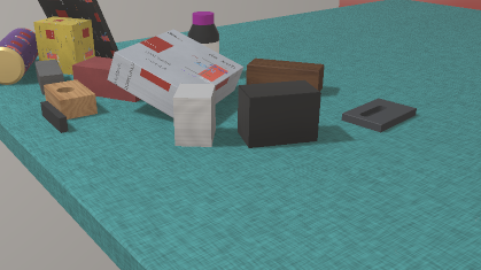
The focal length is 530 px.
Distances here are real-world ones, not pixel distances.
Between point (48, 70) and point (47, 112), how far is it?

12.5 centimeters

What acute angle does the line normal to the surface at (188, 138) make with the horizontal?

0 deg

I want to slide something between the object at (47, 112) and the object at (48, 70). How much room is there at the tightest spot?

7.7 centimeters

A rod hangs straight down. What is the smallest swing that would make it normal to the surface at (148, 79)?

89 deg

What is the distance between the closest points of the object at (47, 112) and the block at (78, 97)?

0.6 centimeters

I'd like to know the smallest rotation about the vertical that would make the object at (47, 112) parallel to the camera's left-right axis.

54 deg

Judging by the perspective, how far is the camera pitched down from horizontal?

23 deg

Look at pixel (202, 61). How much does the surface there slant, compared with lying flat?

22 deg

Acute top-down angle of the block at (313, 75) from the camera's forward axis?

71 deg

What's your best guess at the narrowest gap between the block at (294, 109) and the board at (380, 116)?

5.0 centimeters

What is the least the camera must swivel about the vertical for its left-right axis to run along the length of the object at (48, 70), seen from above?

66 deg

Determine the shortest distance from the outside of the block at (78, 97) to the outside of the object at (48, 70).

3.1 centimeters

